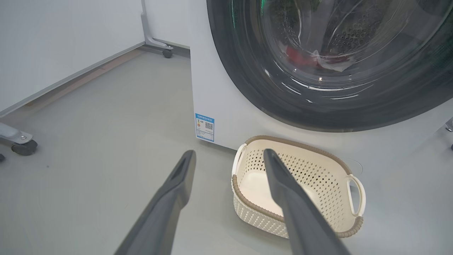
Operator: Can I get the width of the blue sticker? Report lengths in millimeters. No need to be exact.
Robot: 66 mm
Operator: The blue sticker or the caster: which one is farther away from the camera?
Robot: The caster
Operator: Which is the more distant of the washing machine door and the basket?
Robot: The basket
